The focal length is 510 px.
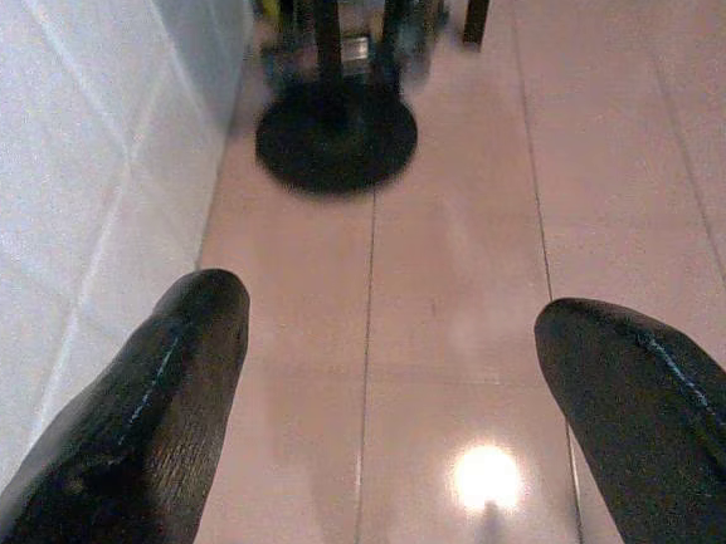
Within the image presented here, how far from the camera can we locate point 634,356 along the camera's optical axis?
0.07m

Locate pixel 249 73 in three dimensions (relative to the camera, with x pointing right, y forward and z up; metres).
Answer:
(-0.226, 1.029, 0.398)

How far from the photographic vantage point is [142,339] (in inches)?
2.83

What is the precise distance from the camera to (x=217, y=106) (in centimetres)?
87.2

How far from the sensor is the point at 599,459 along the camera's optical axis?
0.268ft

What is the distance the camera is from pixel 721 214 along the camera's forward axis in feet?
2.88

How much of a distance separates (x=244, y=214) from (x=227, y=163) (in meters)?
0.12

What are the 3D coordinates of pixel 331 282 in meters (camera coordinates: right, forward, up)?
(-0.050, 0.831, -0.017)

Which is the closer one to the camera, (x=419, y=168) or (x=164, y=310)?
(x=164, y=310)

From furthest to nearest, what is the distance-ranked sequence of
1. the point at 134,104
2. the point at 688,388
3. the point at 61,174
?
the point at 134,104
the point at 61,174
the point at 688,388

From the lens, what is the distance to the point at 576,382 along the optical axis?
0.294ft

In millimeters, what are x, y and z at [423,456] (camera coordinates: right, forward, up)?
(84, 711, -258)

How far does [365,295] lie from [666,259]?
0.50 m

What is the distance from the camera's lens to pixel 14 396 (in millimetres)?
421

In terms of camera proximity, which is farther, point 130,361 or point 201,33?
point 201,33

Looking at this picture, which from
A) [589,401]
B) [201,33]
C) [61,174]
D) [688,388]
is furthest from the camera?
[201,33]

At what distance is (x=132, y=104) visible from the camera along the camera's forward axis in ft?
1.94

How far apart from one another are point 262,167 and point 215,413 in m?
0.88

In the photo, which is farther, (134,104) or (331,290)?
(331,290)

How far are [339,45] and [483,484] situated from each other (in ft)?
2.15

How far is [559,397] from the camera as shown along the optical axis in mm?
97

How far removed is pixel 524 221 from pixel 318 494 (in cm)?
54.3
